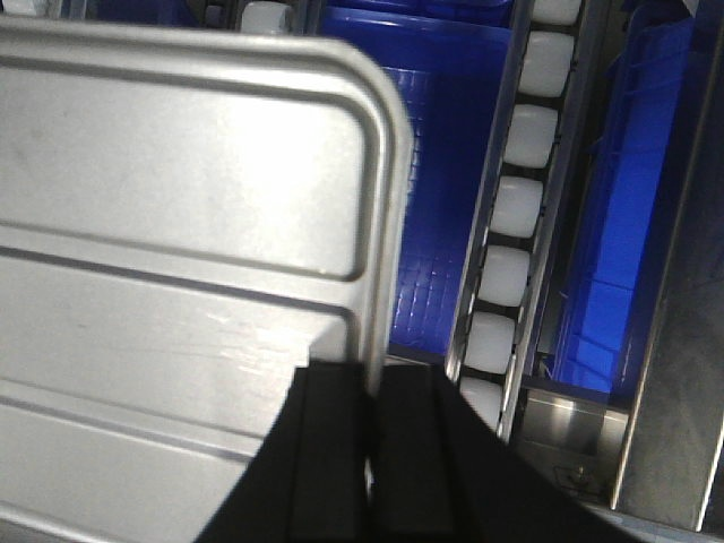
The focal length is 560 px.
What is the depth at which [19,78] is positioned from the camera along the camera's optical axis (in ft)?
0.39

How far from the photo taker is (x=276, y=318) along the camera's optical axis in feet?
0.39

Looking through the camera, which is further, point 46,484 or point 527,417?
point 527,417

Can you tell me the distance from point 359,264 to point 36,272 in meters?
0.08

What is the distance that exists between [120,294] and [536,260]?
0.21 meters

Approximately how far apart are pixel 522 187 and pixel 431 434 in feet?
0.69

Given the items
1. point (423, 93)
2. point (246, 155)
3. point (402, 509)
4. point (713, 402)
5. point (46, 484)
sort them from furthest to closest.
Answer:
point (423, 93), point (713, 402), point (46, 484), point (246, 155), point (402, 509)

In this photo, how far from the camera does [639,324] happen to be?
257mm

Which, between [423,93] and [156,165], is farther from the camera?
[423,93]

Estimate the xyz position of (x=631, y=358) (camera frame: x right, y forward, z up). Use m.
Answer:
(0.126, 0.260, -0.050)

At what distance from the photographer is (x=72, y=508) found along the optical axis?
149 millimetres

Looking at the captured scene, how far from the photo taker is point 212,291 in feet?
0.39

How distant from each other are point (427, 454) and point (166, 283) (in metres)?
0.07

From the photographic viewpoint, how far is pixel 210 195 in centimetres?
11.3

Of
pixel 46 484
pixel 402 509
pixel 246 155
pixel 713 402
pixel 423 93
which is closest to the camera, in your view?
pixel 402 509

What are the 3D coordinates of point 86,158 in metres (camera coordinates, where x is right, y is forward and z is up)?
(-0.057, 0.117, 0.019)

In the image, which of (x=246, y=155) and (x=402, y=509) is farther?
(x=246, y=155)

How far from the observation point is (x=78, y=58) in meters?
0.12

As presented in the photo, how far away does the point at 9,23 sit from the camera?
116 mm

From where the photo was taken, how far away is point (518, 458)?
7.9cm

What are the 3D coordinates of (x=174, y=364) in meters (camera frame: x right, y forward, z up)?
(-0.042, 0.127, -0.026)

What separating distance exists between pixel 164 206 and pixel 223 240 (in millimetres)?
14
